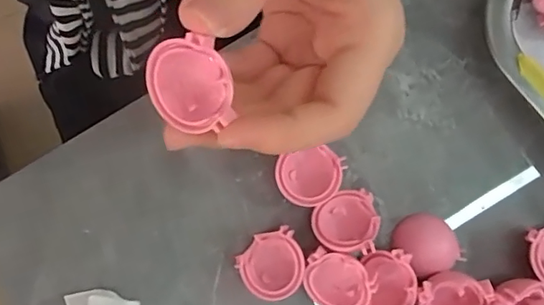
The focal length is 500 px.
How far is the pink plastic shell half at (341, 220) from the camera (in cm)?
22.4
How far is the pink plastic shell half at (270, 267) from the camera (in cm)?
22.6
